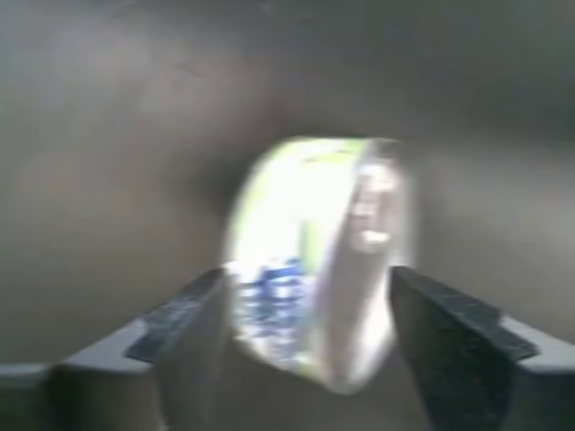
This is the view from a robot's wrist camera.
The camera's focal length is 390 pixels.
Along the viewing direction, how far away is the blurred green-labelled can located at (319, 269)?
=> 4.6 inches.
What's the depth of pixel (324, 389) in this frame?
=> 8.3 inches.
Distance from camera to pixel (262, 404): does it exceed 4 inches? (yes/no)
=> Yes.
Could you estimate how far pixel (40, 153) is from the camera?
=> 7.0 inches.
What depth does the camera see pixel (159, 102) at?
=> 6.8 inches.
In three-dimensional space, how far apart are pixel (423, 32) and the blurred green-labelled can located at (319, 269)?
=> 4.6 inches.
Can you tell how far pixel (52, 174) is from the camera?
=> 7.1 inches.
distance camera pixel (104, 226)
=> 7.3 inches.
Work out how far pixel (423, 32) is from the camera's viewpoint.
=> 6.6 inches.
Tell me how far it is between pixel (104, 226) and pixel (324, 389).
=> 5.6 inches.
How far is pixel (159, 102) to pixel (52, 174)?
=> 2.5 inches.
